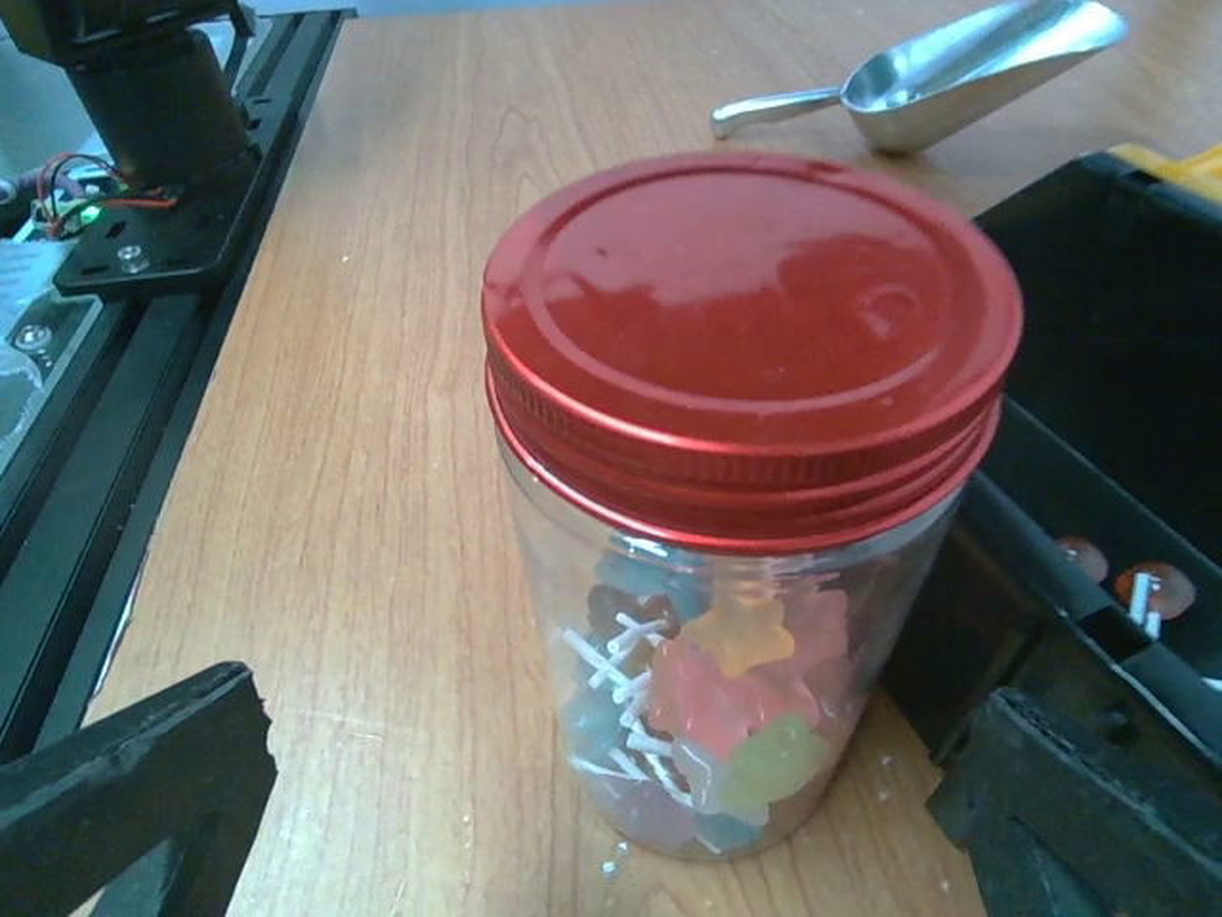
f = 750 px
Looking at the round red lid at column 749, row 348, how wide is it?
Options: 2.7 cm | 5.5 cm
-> 5.5 cm
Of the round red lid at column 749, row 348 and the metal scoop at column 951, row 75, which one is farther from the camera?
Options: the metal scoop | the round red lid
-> the metal scoop
